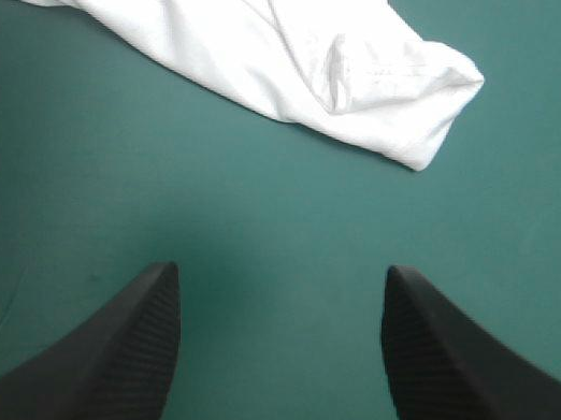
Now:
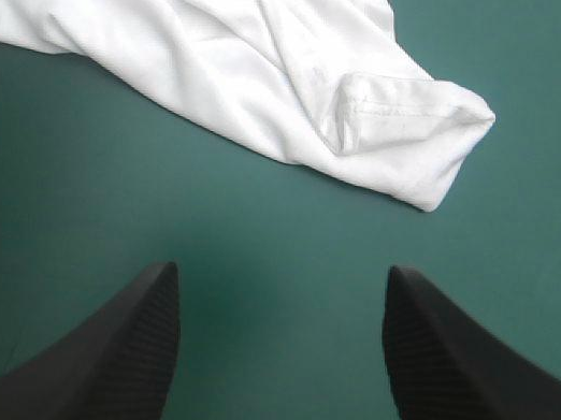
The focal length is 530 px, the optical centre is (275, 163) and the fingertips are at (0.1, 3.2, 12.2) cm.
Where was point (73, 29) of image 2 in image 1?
out of view
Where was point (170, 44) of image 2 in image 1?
out of view
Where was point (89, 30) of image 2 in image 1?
out of view
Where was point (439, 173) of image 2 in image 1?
[429, 132]
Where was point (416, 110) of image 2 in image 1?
[407, 70]
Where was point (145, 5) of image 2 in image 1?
out of view
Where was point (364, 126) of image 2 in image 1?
[357, 85]
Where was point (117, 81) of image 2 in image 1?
[110, 34]
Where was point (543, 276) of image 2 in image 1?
[528, 234]
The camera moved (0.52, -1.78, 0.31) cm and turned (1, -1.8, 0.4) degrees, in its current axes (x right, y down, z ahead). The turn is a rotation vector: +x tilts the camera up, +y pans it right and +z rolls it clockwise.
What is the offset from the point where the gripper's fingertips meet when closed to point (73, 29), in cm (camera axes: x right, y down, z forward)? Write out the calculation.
Match in image 1: out of view, so can't triangulate
Depth ≈ 26.3 cm
Right of the camera = (x - centre x) × depth / focal length = (73 - 275) × 26.3 / 530 = -10.0 cm
Down from the camera = (y - centre y) × depth / focal length = (29 - 163) × 26.3 / 530 = -6.6 cm
Offset = (right, down, depth) - fingertips = (-10.0, -6.6, 26.3) - (0.1, 3.2, 12.2) = (-10.1, -9.8, 14.1) cm
Would closing now pinch that exact spot? no
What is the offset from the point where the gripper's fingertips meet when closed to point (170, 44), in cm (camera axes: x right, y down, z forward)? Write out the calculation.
Match in image 1: out of view, so can't triangulate
Depth ≈ 27.6 cm
Right of the camera = (x - centre x) × depth / focal length = (170 - 275) × 27.6 / 530 = -5.5 cm
Down from the camera = (y - centre y) × depth / focal length = (44 - 163) × 27.6 / 530 = -6.2 cm
Offset = (right, down, depth) - fingertips = (-5.5, -6.2, 27.6) - (0.1, 3.2, 12.2) = (-5.6, -9.4, 15.4) cm
Would closing now pinch that exact spot? no
